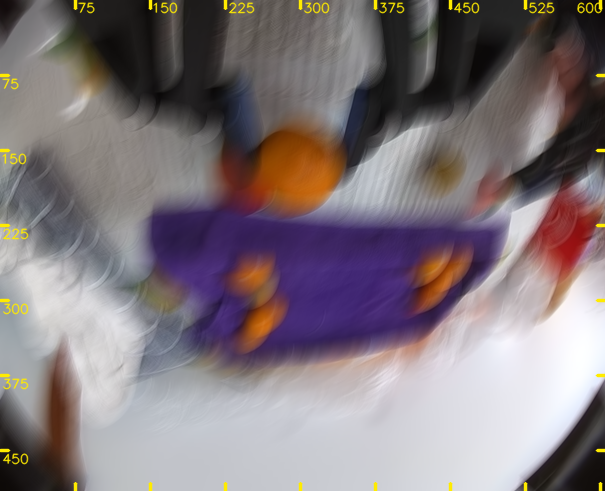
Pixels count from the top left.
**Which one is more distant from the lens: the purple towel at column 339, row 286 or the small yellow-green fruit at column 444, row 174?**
purple towel

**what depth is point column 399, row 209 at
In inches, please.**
7.6

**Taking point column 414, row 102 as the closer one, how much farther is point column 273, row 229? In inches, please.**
4.3

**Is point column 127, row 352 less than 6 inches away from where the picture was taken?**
No

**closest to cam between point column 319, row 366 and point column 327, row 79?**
point column 327, row 79

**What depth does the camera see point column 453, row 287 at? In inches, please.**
10.9

